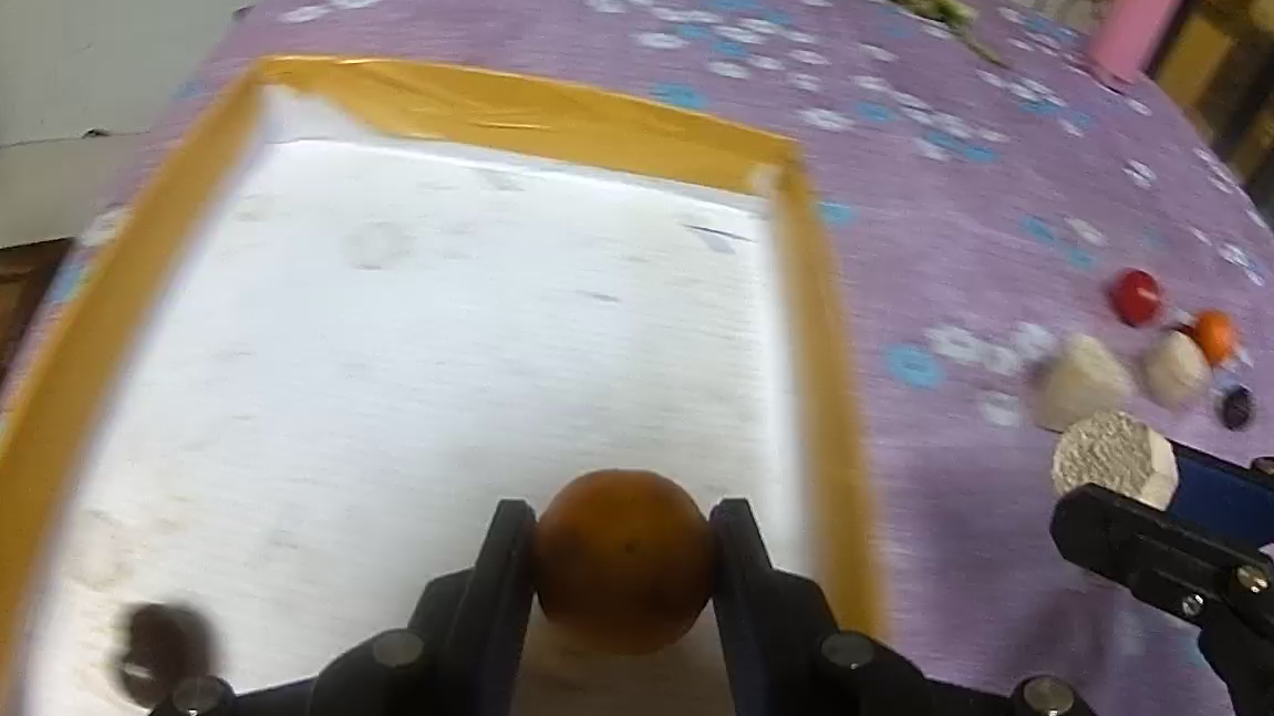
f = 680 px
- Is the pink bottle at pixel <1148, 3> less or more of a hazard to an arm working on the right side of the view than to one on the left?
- more
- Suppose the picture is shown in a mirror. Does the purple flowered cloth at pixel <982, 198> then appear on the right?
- no
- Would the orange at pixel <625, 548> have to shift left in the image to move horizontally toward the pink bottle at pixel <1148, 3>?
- no
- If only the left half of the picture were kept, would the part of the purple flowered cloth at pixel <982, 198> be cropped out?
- yes
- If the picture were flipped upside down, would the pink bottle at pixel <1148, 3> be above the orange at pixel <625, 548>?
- no
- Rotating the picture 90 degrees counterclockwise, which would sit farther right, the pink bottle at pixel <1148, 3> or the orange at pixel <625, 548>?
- the orange
